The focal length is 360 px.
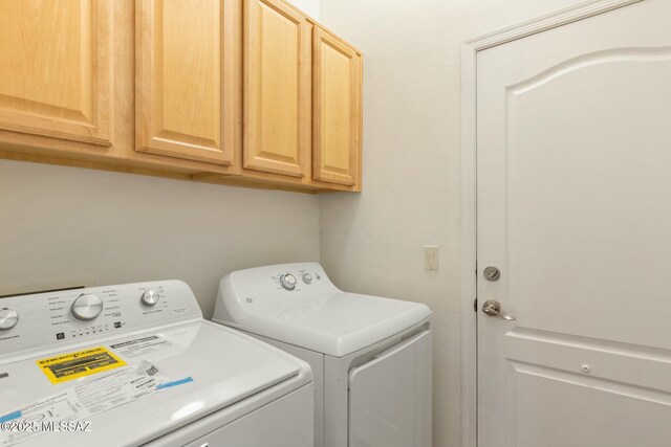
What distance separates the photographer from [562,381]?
4.72 feet

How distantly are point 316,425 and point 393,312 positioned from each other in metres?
0.50

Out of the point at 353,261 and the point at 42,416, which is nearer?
the point at 42,416

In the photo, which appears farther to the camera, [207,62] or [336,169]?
[336,169]

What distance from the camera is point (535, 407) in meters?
1.49

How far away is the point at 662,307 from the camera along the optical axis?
4.11 ft

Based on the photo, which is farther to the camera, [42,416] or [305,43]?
[305,43]

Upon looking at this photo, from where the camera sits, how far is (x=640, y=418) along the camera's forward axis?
1295 mm

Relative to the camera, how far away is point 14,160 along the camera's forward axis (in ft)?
3.62

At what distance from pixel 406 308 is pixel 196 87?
1.13 m

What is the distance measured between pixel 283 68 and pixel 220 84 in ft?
1.11

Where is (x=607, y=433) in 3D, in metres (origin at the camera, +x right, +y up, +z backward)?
(1.01, -0.78, -1.35)

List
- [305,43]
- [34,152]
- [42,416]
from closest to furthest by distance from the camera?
1. [42,416]
2. [34,152]
3. [305,43]

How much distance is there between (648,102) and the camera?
4.16 ft

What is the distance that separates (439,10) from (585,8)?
607 mm

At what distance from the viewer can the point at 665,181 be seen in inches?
48.9

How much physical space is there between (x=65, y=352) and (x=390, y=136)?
157 centimetres

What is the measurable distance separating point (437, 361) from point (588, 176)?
1.03 metres

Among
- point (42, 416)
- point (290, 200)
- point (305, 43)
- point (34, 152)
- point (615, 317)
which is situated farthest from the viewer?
point (290, 200)

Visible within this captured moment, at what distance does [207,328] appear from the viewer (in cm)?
121

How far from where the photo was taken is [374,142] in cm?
194

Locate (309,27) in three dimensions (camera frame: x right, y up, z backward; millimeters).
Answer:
(-116, 887, -1651)

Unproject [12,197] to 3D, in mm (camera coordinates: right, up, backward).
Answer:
(-983, 80, -1108)
